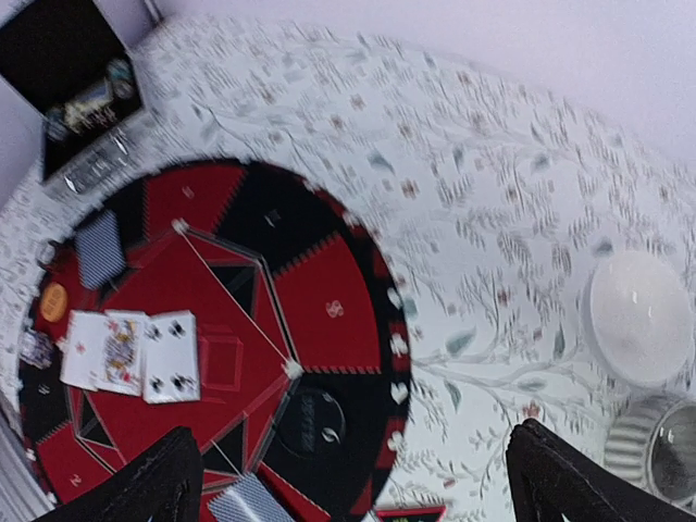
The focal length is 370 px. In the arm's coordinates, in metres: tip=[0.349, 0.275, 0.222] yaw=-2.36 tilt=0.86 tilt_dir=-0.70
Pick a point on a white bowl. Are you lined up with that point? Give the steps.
White bowl: at (636, 314)
Going straight down, the gripper lands at: (380, 422)
Error right in the picture ≈ 0.244 m
Error up in the picture ≈ 0.065 m
Picture right, in the arm's axes = (cos(yaw), sin(yaw)) = (cos(-2.36), sin(-2.36)) = (-0.710, -0.704)
Picture up, in the arm's axes = (-sin(yaw), cos(yaw)) = (0.704, -0.710)
Move = error right × picture right + error up × picture up = 0.244 × (-0.710, -0.704) + 0.065 × (0.704, -0.710) = (-0.127, -0.218) m
Target = tip + move = (0.349, 0.275) + (-0.127, -0.218) = (0.222, 0.057) m
Length of the move = √((-0.127)² + (-0.218)²) = 0.252 m
Lined up (within 0.02 m)? 0.252 ≥ 0.02, so no
